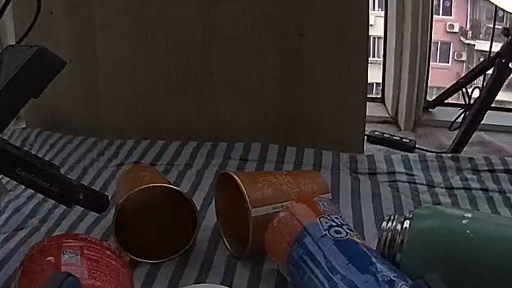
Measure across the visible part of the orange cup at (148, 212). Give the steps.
True size ≈ 7.5 cm
Edges: (115, 210), (198, 217)
Size in the image = sqrt((198 - 115)^2 + (217 - 210)^2) = 83 px
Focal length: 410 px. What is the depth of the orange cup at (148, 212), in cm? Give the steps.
Distance = focal length * true size / size in the image = 410 * 7.5 / 83 = 37.0 cm
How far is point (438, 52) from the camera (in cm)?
55.8
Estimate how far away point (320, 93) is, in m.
0.515
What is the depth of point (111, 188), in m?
0.464
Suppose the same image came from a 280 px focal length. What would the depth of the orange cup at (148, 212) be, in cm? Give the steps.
Distance = focal length * true size / size in the image = 280 * 7.5 / 83 = 25.3 cm
